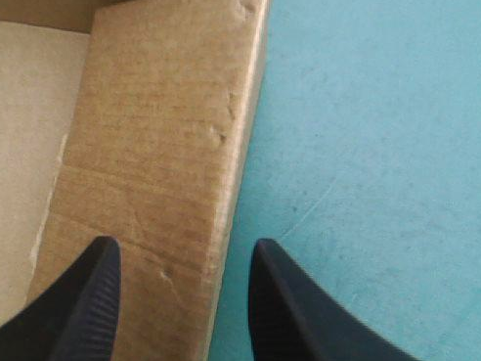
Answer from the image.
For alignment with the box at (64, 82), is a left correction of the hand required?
yep
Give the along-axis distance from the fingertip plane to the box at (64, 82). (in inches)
Estimated 6.2 in.
